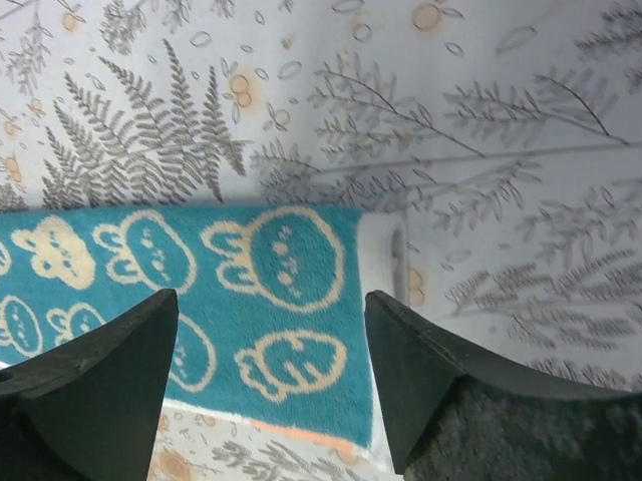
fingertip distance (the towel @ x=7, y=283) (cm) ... 25.5
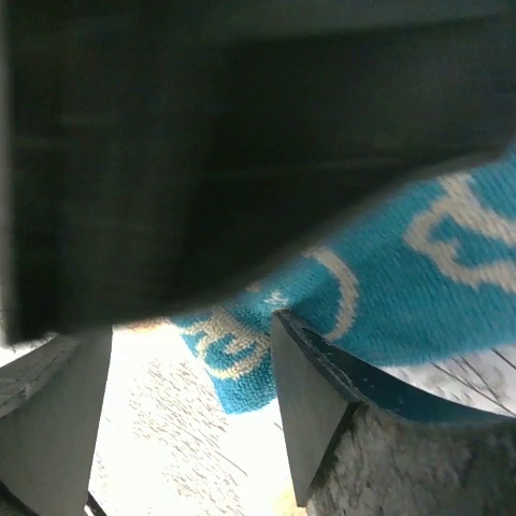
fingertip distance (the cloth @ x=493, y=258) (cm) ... 8.5
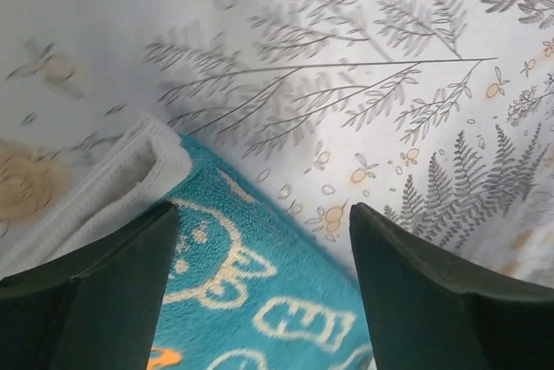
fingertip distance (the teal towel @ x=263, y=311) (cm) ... 7.1
